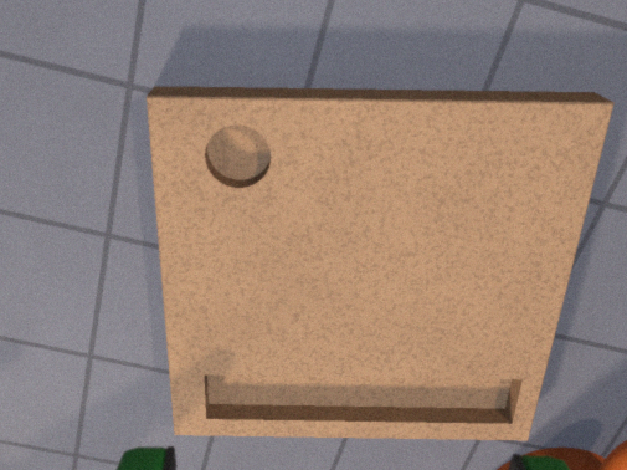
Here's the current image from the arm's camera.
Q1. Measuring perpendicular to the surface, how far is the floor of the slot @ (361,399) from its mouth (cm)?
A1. 0.8

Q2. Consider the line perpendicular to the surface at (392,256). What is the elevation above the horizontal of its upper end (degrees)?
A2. 90

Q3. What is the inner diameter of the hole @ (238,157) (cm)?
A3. 1.9

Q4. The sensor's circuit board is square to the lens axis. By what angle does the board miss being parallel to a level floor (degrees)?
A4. 27

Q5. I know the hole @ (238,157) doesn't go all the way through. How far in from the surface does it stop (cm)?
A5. 0.6

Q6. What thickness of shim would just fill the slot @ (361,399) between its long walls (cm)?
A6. 2.0

